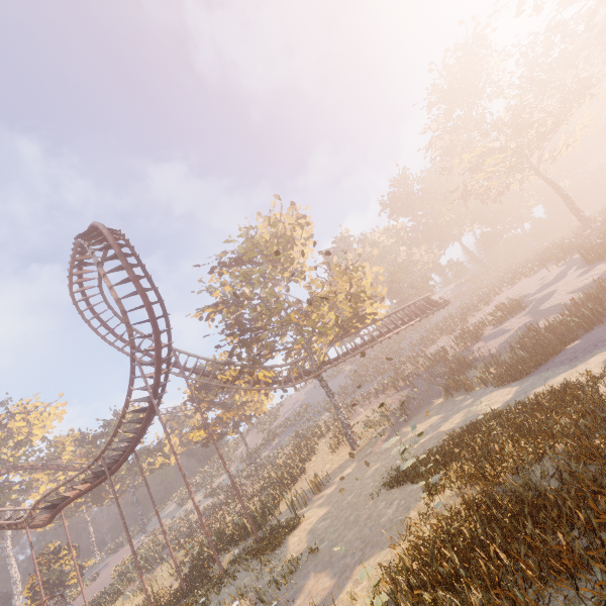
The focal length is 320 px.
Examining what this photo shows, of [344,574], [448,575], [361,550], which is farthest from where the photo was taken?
[361,550]

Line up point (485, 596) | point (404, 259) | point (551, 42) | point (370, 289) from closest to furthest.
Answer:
point (485, 596), point (370, 289), point (551, 42), point (404, 259)

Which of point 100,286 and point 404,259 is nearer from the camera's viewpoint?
point 100,286

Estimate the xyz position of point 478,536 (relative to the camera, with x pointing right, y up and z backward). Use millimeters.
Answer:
(3240, -4326, -5867)

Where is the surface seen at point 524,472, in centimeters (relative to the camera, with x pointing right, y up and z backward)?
(470, -359, -673)

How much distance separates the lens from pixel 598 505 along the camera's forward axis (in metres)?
5.06

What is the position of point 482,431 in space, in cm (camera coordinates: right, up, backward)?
(608, -438, -1080)

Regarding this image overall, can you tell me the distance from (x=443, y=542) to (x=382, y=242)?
238 feet

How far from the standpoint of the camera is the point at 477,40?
119ft

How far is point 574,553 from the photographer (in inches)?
175

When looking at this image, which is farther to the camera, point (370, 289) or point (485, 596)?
point (370, 289)

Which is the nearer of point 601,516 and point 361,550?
point 601,516

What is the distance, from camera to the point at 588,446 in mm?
6204

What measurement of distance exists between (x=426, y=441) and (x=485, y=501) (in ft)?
31.5

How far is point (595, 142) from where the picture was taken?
2243 inches

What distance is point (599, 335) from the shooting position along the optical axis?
1445 cm

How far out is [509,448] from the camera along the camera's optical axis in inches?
327

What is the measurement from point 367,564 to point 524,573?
4.97 metres

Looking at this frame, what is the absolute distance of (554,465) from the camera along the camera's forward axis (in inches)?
270

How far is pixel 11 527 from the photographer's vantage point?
26.0 m

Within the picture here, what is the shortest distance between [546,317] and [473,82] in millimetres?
29200

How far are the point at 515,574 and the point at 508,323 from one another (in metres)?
26.5

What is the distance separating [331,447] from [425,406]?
910 cm
